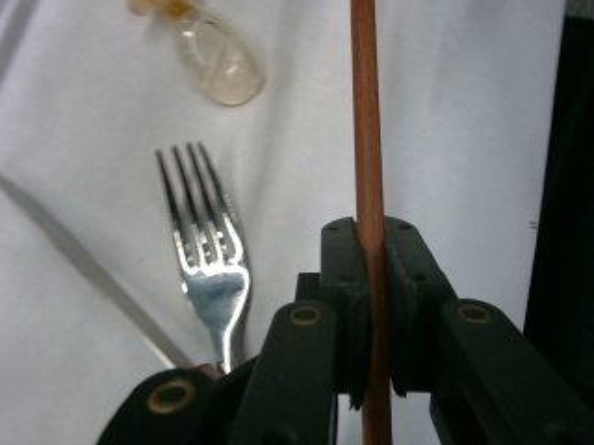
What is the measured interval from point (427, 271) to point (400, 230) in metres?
0.020

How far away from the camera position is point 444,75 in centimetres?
16.5

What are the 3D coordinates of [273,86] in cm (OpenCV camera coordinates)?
(-0.9, -5.5, 16.4)

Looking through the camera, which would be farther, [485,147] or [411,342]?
[485,147]

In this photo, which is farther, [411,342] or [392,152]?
[392,152]

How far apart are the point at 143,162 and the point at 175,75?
0.126 feet

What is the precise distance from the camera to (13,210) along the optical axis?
0.508ft

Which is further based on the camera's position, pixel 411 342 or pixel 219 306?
pixel 219 306

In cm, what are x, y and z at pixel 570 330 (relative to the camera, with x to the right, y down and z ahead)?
(11.9, 4.8, 16.5)

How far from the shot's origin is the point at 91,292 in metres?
0.148

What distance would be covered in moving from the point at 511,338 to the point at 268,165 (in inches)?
4.46

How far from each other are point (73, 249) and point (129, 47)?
8.4 cm

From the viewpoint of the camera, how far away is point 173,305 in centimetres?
14.7

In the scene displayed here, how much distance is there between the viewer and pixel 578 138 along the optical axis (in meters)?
0.197

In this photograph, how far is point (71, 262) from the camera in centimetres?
15.0

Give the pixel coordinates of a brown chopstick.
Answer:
(366, 139)

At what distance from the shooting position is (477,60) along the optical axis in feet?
0.545

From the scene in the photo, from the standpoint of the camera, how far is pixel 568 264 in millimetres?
173
